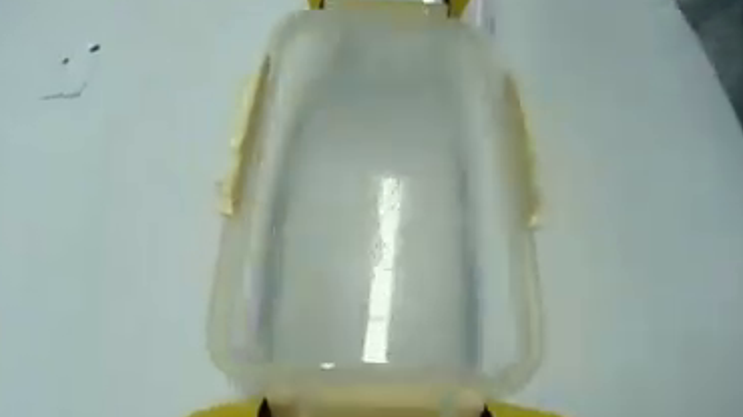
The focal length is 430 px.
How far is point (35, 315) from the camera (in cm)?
19.6
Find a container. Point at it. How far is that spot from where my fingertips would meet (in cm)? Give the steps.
Where the fingertips would meet: at (364, 365), depth ≈ 12.4 cm
Container: at (374, 291), depth ≈ 19.7 cm
Forward = object depth - fingertip depth = 19.7 - 12.4 = 7.3 cm
Right of the fingertips ≈ 0.4 cm
Down from the fingertips ≈ -0.8 cm
Straight-line distance = sqrt(forward^2 + right^2 + down^2) = sqrt(7.3^2 + 0.4^2 + (-0.8)^2) = 7.4 cm
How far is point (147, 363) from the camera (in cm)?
18.9
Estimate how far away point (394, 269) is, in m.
0.202
